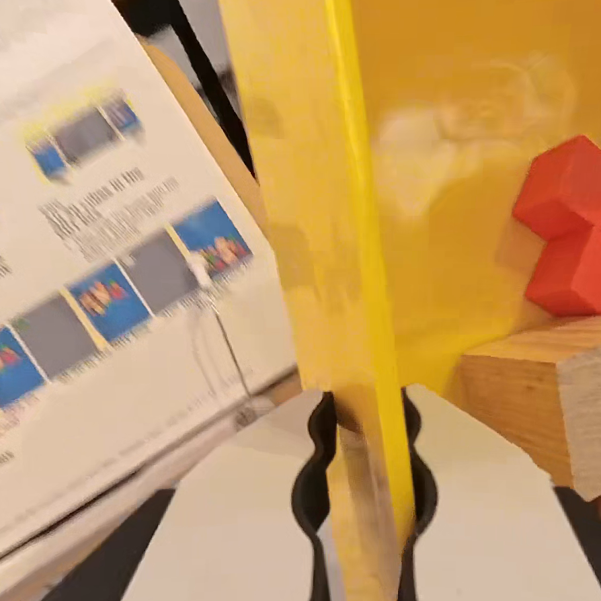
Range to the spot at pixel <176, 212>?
326 millimeters
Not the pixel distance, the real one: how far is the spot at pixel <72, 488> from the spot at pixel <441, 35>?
263 millimeters
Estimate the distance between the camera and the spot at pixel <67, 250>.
321 millimeters
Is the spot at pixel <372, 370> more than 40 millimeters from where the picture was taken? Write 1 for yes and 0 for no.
1
